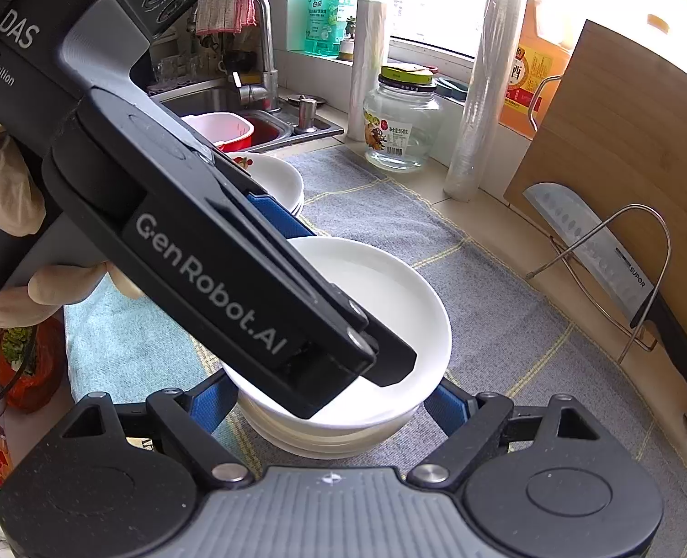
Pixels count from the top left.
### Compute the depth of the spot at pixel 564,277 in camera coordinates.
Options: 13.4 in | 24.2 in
13.4 in

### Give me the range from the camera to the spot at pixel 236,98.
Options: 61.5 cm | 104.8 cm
61.5 cm

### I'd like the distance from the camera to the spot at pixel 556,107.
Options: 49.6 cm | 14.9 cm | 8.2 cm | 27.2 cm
27.2 cm

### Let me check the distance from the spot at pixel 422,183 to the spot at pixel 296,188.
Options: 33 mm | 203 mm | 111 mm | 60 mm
203 mm

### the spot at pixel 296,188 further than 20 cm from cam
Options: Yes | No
Yes

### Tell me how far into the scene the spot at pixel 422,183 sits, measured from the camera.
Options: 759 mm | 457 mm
457 mm

